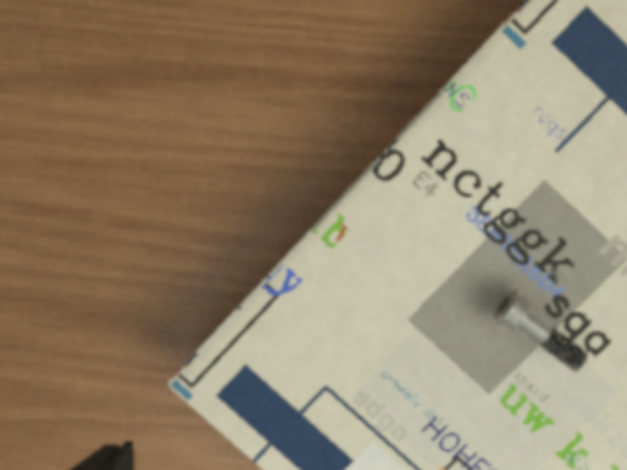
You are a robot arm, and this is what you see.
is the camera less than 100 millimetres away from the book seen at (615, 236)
nope
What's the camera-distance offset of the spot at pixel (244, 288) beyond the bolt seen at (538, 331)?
54 millimetres
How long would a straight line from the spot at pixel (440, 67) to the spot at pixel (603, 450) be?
141 millimetres
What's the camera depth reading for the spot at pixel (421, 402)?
242 millimetres
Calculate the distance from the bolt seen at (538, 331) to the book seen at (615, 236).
39 millimetres
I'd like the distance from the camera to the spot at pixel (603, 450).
234 millimetres
